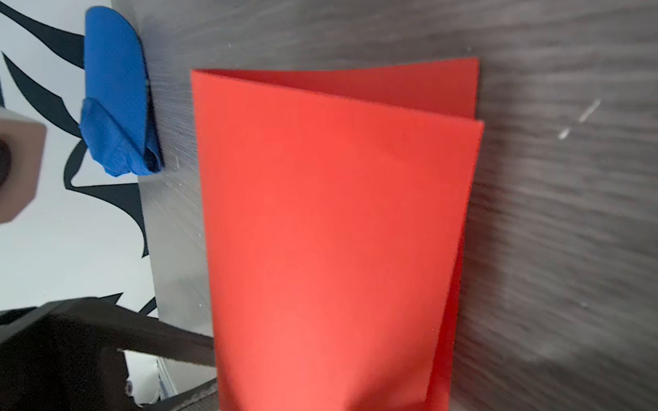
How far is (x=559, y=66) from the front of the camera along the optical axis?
0.215 ft

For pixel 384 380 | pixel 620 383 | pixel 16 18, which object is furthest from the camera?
pixel 16 18

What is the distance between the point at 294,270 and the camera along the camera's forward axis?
9.0 cm

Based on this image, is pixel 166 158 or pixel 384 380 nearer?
pixel 384 380

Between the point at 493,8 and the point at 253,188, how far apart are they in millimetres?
64

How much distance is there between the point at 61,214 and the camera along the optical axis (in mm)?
597

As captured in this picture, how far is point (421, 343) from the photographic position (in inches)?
3.01

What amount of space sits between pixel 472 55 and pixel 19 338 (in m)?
0.173

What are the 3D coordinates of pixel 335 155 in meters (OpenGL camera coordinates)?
(0.002, 0.009, -0.078)

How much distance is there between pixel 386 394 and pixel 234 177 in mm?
61

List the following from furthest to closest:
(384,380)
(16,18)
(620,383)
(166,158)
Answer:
(16,18)
(166,158)
(384,380)
(620,383)

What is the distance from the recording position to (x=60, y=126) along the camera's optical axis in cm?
57.4

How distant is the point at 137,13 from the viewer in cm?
38.9

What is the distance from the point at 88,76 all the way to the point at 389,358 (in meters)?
0.440

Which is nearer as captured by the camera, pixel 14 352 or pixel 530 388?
pixel 530 388

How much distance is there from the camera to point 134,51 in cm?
39.0

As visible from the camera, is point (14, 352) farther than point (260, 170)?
Yes

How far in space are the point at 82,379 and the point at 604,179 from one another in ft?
0.626

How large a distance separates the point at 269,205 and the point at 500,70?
0.058 m

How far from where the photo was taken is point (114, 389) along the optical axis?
16.5cm

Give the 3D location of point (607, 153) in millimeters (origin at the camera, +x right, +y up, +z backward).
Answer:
(49, 9, -60)

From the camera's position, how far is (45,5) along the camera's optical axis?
0.537 meters

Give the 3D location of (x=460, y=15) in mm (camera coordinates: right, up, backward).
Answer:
(30, 40, -83)
